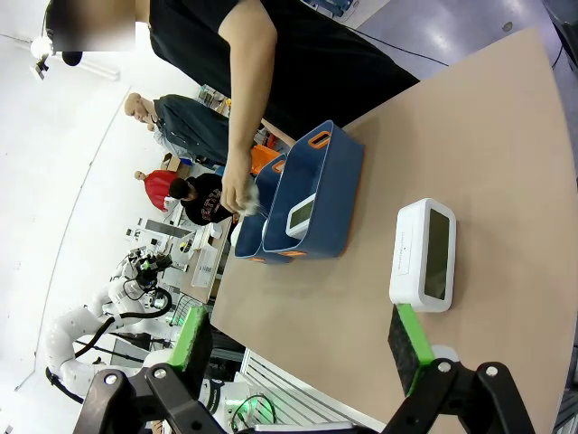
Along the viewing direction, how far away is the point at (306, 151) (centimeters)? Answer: The distance from the camera to the point at (306, 151) is 79 cm.
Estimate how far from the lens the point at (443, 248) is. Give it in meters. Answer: The estimated depth of the point at (443, 248) from the camera is 0.38 m.
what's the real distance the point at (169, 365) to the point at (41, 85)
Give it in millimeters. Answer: The real-world distance between the point at (169, 365) and the point at (41, 85) is approximately 6002 mm.
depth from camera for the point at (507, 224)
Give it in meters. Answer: In camera coordinates, the point at (507, 224) has a depth of 0.33 m.
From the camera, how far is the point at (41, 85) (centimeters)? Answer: The point at (41, 85) has a depth from the camera of 391 cm.
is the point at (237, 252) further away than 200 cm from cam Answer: no
